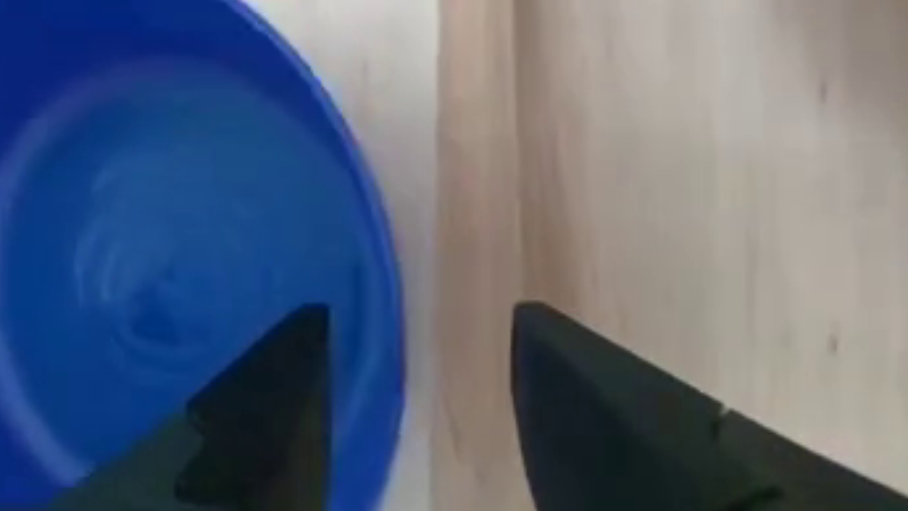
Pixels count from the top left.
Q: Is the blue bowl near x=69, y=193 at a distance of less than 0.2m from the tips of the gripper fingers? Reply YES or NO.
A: YES.
